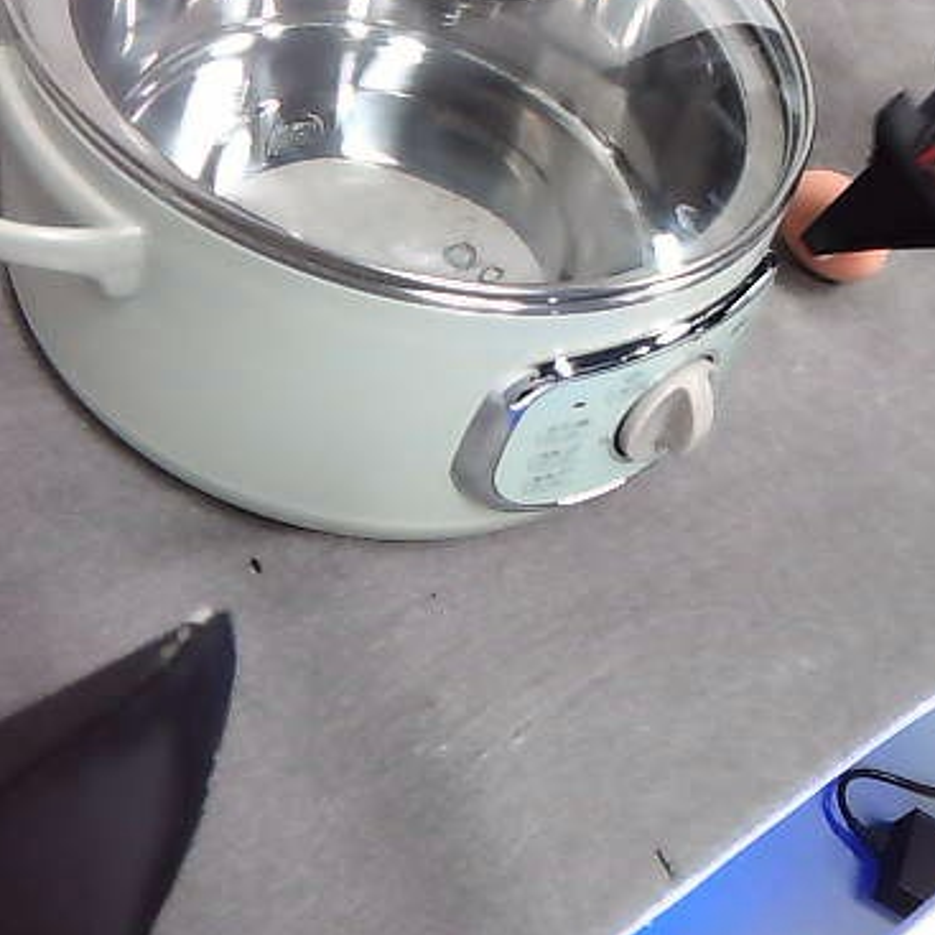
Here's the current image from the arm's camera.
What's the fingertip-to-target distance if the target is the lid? 35.5 cm
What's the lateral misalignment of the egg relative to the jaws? 9.0 cm right
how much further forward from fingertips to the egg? 41.3 cm
